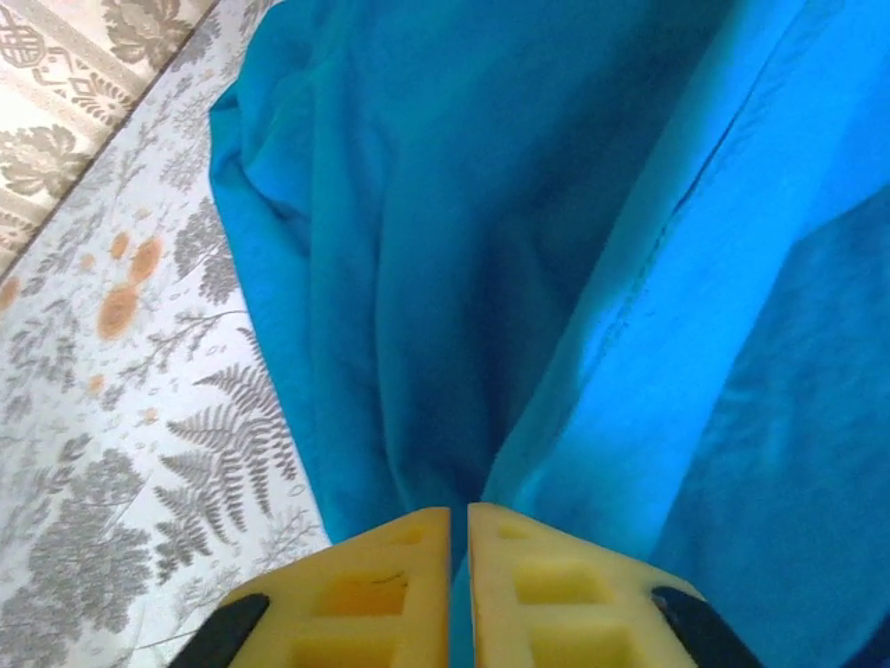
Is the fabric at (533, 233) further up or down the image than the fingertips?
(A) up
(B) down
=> (A) up
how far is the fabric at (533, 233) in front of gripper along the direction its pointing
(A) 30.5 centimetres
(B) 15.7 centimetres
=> (B) 15.7 centimetres
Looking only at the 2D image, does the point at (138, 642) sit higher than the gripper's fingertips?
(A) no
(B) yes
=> (A) no
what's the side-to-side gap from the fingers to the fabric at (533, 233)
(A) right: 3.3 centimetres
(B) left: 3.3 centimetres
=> (A) right: 3.3 centimetres
